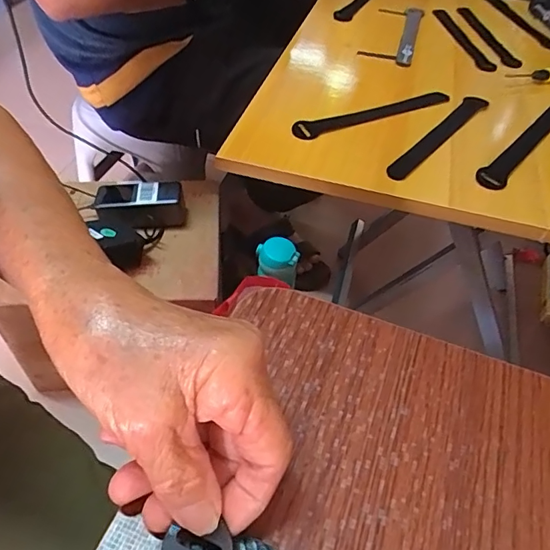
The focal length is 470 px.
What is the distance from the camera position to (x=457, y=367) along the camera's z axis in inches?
10.42

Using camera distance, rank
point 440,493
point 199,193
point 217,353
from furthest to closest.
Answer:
point 199,193
point 440,493
point 217,353

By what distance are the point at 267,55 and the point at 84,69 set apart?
0.290 m

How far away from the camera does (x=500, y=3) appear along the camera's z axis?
0.784m

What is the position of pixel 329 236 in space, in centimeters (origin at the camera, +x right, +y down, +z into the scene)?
(12.9, -9.2, 111.9)

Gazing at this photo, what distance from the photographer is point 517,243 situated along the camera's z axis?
1.125 meters

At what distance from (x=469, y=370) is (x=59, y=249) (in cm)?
21.9

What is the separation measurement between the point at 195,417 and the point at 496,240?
0.600 m

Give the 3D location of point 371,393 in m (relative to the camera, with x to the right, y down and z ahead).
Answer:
(0.052, 0.064, 0.254)

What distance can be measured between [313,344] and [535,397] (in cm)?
12.3

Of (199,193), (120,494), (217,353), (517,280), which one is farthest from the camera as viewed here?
(517,280)

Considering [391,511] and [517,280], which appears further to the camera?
[517,280]

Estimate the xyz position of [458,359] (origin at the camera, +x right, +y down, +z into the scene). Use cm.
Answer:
(10.4, 4.8, 26.8)

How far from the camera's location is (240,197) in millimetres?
1074

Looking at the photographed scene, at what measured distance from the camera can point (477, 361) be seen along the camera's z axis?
0.268m

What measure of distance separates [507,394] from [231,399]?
0.167m

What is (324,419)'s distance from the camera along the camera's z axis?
242mm

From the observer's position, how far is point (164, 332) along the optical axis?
0.175 metres

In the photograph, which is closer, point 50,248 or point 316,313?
point 50,248

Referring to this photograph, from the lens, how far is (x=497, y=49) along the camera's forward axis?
660 mm

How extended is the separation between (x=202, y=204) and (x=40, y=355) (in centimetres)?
34.5

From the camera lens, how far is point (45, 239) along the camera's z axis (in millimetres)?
206

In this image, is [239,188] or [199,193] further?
[239,188]
